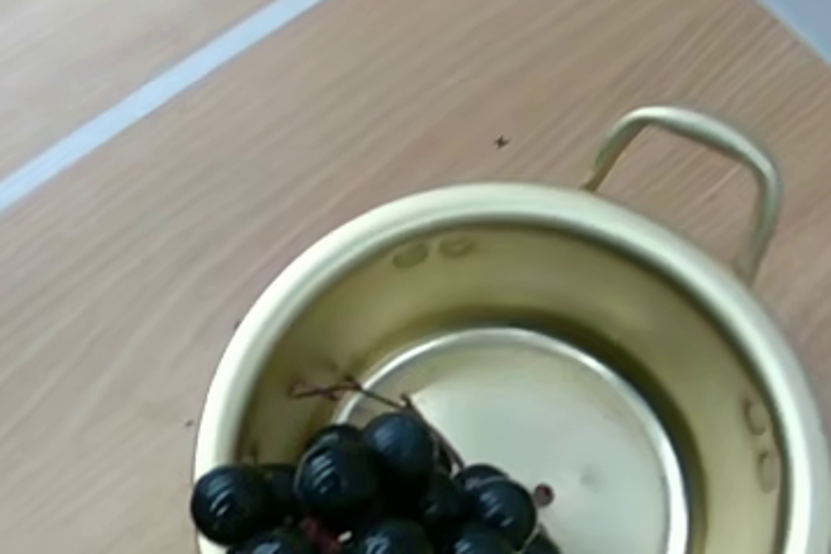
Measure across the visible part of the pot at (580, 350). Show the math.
True size ≈ 14.6 cm
Edges: (322, 239), (828, 455)
Size in pixels = √((828 - 322)² + (455 - 239)²) = 550 px
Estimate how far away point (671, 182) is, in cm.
33.2
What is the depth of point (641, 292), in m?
0.267
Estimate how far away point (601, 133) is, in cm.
34.1
